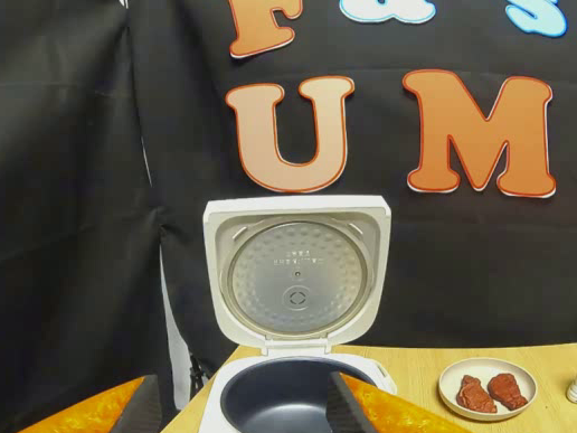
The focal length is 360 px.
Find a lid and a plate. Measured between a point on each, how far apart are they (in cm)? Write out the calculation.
Lid: at (295, 247), depth ≈ 44.8 cm
Plate: at (479, 368), depth ≈ 53.5 cm
Offset across the image ≈ 48.1 cm
Depth offset = 53.5 - 44.8 = 8.7 cm
Distance = √(offset across the image² + depth offset²) = √(48.1² + 8.7²) = 48.9 cm
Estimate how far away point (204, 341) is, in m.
1.117
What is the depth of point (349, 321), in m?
0.483
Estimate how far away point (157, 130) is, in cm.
98.2
